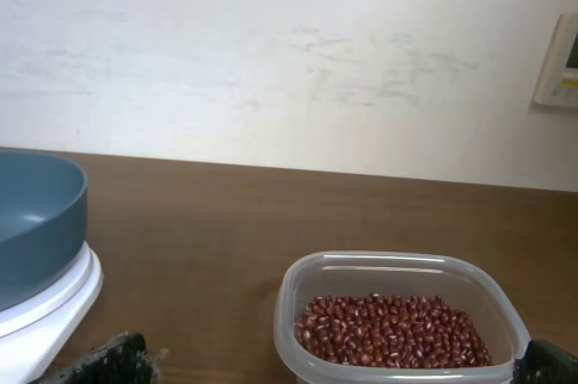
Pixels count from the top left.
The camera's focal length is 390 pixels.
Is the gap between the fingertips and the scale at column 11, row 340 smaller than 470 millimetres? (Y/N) Y.
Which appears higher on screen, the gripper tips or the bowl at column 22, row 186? The bowl at column 22, row 186.
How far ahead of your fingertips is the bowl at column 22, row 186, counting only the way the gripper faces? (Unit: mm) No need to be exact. 247 millimetres.
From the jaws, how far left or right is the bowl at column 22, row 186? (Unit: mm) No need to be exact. Left: 283 millimetres.
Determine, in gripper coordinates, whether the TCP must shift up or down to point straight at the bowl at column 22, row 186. Down.
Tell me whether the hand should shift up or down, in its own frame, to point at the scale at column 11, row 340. Down.
